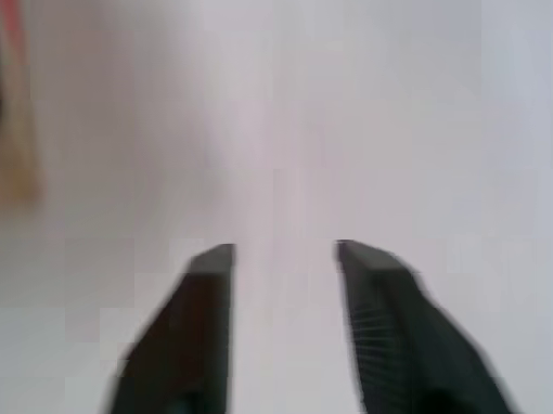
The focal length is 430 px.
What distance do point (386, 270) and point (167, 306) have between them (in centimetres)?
3.9

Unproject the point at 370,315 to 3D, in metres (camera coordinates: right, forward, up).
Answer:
(0.017, 0.076, -0.019)

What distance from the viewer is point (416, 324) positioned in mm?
66

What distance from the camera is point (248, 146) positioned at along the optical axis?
17.4 cm

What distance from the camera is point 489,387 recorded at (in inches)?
2.46

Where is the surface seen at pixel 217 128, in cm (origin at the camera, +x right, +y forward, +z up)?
(-2.4, 17.4, 3.2)

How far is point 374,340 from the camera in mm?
74

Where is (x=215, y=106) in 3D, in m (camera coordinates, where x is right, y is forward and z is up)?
(-0.025, 0.177, 0.042)

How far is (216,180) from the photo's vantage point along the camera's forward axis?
0.537ft

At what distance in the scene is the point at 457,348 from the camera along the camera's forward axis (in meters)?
0.064

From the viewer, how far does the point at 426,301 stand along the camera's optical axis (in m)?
0.070

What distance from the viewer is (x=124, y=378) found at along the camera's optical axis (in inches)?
2.41

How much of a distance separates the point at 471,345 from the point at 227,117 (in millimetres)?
135

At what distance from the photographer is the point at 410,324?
6.6 centimetres
